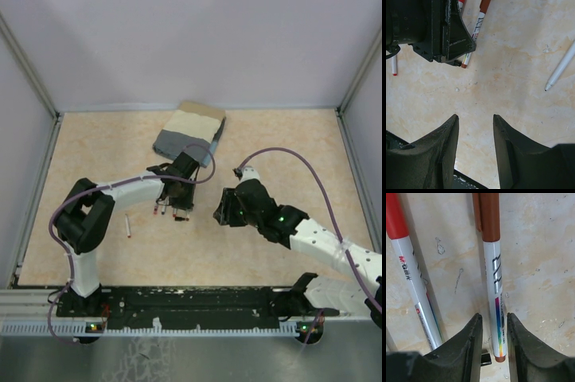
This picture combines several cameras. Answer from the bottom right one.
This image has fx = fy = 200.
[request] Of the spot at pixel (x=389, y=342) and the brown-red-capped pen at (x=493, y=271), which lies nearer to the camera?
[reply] brown-red-capped pen at (x=493, y=271)
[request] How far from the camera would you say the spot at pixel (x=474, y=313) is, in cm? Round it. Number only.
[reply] 15
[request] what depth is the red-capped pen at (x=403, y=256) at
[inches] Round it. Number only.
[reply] 5
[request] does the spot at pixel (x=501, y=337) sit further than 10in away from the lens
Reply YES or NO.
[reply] NO
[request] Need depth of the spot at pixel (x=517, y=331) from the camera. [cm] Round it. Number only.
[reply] 10
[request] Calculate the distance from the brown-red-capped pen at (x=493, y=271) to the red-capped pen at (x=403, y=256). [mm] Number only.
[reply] 52
